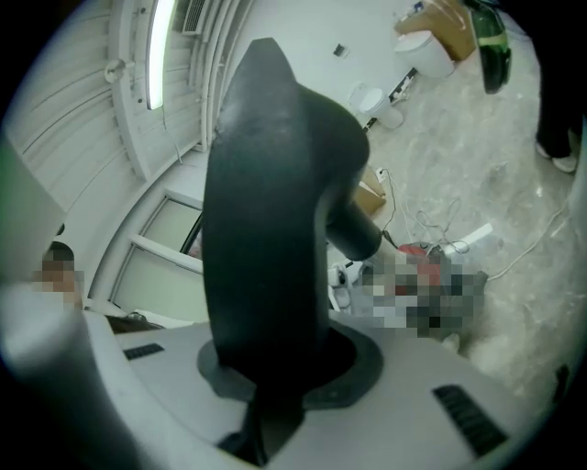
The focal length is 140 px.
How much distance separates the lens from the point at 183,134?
1582 millimetres

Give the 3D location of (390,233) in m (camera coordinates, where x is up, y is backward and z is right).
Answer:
(0.028, -1.026, 0.797)

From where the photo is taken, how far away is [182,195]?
61.83 inches

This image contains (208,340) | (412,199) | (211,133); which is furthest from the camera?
(211,133)

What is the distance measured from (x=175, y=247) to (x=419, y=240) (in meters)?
2.496

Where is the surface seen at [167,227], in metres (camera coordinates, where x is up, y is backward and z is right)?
(0.134, -1.496, -1.741)

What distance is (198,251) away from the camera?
1.648 metres

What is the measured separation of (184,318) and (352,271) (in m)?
1.859

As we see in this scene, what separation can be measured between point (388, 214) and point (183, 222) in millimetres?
2440

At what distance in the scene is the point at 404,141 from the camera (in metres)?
1.055

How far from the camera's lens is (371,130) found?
1.651 metres

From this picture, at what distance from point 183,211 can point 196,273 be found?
3.100 feet

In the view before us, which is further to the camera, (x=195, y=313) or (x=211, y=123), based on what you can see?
(x=211, y=123)

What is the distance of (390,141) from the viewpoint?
4.102ft

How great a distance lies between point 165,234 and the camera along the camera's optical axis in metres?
1.453

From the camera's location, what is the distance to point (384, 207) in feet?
3.794

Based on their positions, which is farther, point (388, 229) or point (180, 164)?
point (180, 164)

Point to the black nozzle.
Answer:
(266, 211)
